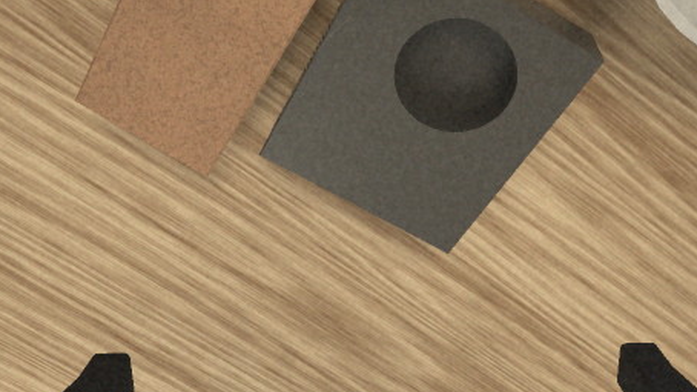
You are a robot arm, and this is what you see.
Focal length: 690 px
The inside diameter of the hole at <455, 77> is 0.04 meters.
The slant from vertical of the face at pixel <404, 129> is 90 deg.
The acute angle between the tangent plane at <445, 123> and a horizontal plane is 89 deg.
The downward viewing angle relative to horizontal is 56 deg.
